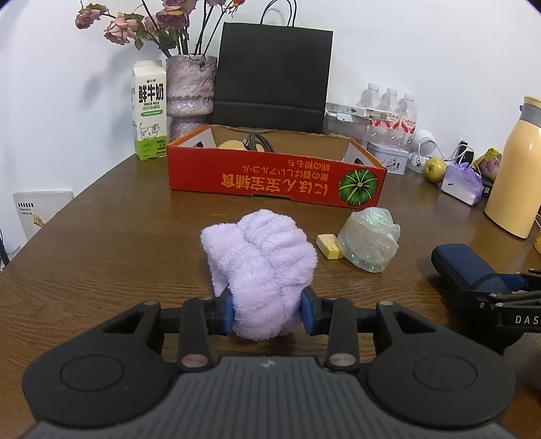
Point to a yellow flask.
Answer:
[514,169]

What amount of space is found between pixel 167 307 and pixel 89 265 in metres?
0.110

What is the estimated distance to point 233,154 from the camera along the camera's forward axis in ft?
1.106

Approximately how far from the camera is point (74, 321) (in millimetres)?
150

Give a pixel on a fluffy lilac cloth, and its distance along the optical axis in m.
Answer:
(262, 260), 0.134 m

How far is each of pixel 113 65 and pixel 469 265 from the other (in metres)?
0.894

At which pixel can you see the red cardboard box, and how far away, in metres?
[274, 177], 0.352 metres

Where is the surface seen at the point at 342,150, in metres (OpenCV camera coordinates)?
(0.167, -0.170, 0.538)

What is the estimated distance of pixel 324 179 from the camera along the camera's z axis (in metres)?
0.348

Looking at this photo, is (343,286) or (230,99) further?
(230,99)

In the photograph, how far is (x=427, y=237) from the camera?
31.7 cm

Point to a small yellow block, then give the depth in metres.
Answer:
(328, 247), 0.256 metres

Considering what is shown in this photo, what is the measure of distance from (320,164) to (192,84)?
35.8cm

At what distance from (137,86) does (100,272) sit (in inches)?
16.50

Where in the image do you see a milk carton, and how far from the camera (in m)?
(149, 111), 0.467 m

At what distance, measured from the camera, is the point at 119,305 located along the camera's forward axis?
0.580ft

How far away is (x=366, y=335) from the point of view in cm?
16.8

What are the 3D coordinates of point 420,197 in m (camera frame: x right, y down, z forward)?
(0.321, -0.059, 0.464)

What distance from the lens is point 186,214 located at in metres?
0.315

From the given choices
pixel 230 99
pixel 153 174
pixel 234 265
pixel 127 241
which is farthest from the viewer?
pixel 230 99

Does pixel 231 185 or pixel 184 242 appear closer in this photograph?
pixel 184 242

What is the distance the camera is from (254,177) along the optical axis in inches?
13.95

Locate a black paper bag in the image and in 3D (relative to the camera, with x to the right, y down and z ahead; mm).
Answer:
[272,74], at (8, -334, 490)
